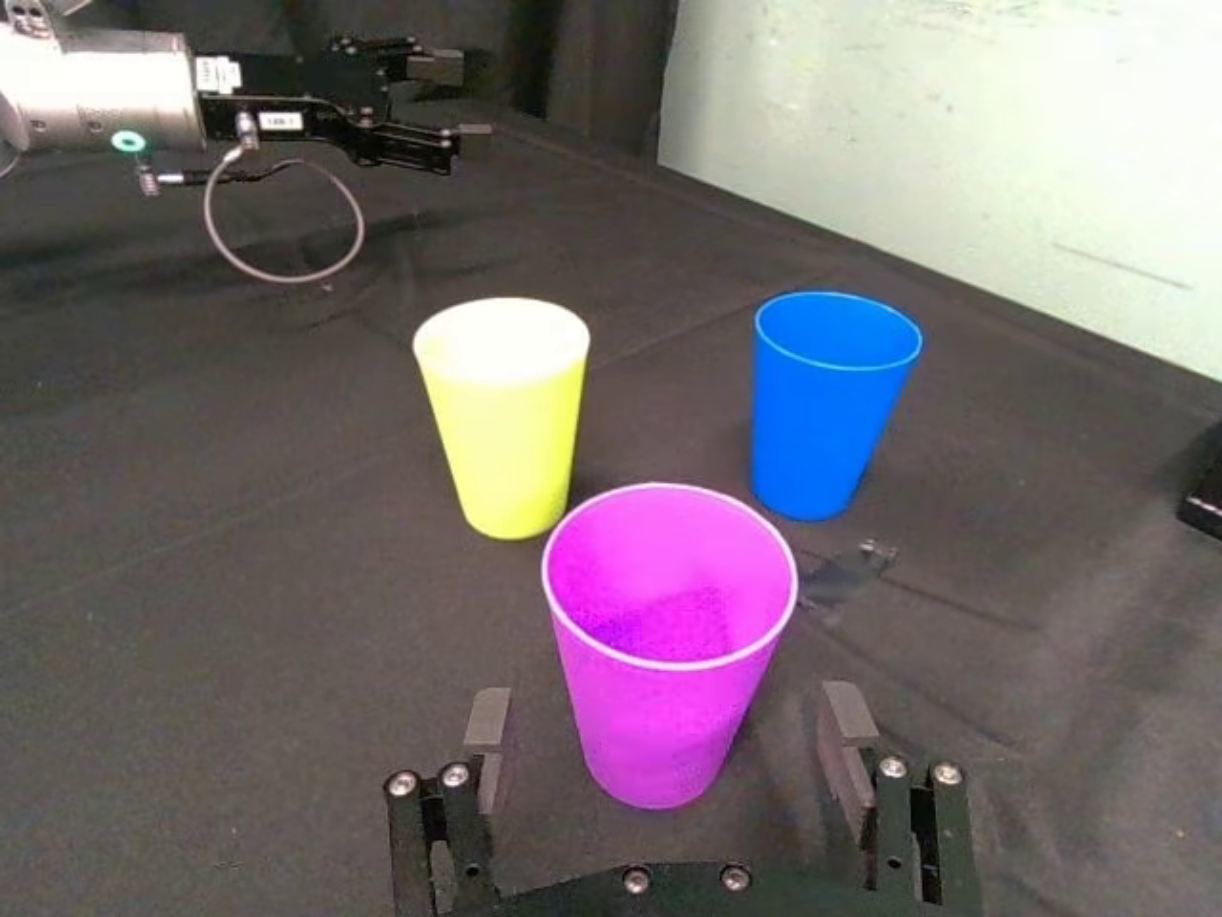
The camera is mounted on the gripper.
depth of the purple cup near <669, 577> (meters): 0.234
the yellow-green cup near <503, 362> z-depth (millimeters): 309
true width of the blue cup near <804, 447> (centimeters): 5.3
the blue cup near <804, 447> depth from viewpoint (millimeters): 297
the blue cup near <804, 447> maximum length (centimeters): 9.4
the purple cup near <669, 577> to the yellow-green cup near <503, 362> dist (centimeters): 12.5
